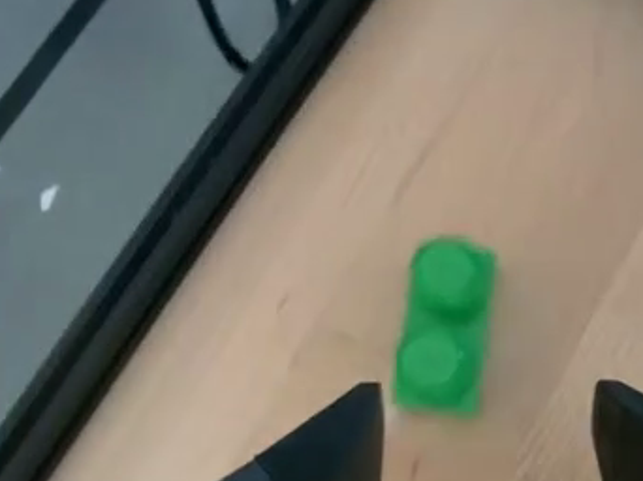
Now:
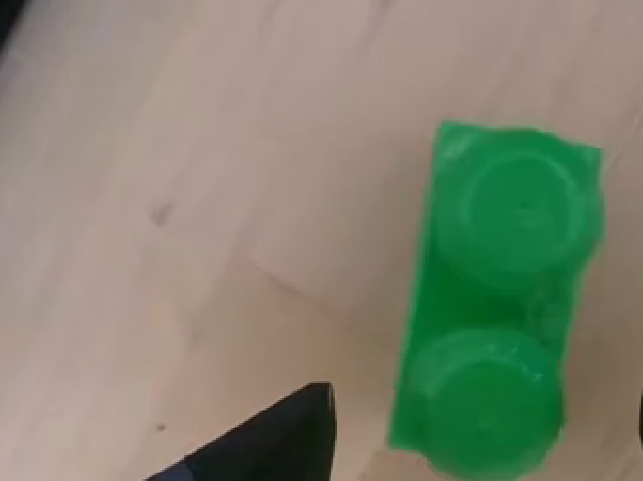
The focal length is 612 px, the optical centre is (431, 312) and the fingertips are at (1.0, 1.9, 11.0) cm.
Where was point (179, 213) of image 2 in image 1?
[290, 303]
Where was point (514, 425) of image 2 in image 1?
[451, 379]
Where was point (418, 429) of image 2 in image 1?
[406, 388]
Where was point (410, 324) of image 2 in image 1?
[401, 340]
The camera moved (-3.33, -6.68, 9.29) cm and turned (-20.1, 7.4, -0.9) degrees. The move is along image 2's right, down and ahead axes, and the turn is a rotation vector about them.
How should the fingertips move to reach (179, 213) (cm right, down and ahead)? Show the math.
In image 1: (290, 303)
Lens distortion: small
Without the rotation = (290, 303) rotated by (20.1, -7.4, 0.9) degrees = (191, 69)
Shift in y = 69 − 213 = -144 px
Pixels from centre = 69 − 312 = -243 px
Depth = (focal length × move down − pixels from centre × move ahead) / shift = (612 × (-6.68) − (-243) × 9.29) / (-144) = (-4088.16 − (-2257.47)) / (-144) = -1830.69 / (-144) = 12.7 cm
Right of the camera = (x − centre x) × depth / focal length = (179 − 431) × 12.7 / 612 = -5.2 cm
Down from the camera = (y − centre y) × depth / focal length = (213 − 312) × 12.7 / 612 = -2.1 cm
Offset = (right, down, depth) − fingertips = (-5.2, -2.1, 12.7) − (1.0, 1.9, 11.0) = (-6.2, -4.0, 1.7) cm
If I closed now, would that point be between the fingertips? no
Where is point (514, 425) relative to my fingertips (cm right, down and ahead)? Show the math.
In image 1: (451, 379)
Lens distortion: small
Without the rotation = (451, 379) rotated by (20.1, -7.4, 0.9) degrees = (371, 160)
Shift in y = 160 − 425 = -265 px
Pixels from centre = 160 − 312 = -152 px
Depth = (focal length × move down − pixels from centre × move ahead) / shift = (612 × (-6.68) − (-152) × 9.29) / (-265) = (-4088.16 − (-1412.08)) / (-265) = -2676.08 / (-265) = 10.1 cm
Right of the camera = (x − centre x) × depth / focal length = (514 − 431) × 10.1 / 612 = 1.4 cm
Down from the camera = (y − centre y) × depth / focal length = (425 − 312) × 10.1 / 612 = 1.9 cm
Offset = (right, down, depth) − fingertips = (1.4, 1.9, 10.1) − (1.0, 1.9, 11.0) = (0.4, 0.0, -0.9) cm
If I closed now, would that point be between the fingertips? yes
